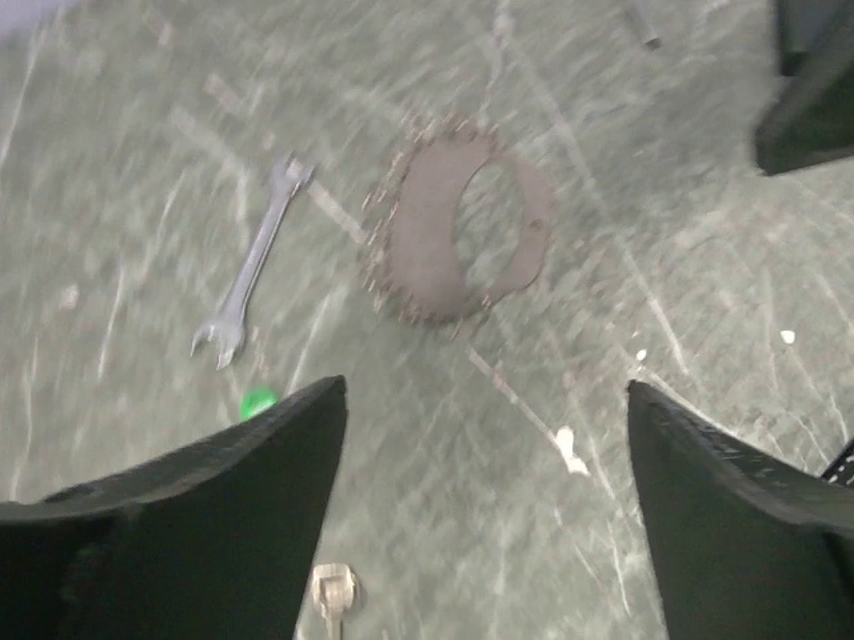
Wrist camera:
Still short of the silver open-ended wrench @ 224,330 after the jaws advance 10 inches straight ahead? Nope.
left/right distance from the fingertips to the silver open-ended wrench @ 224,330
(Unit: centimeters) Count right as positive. -18.8
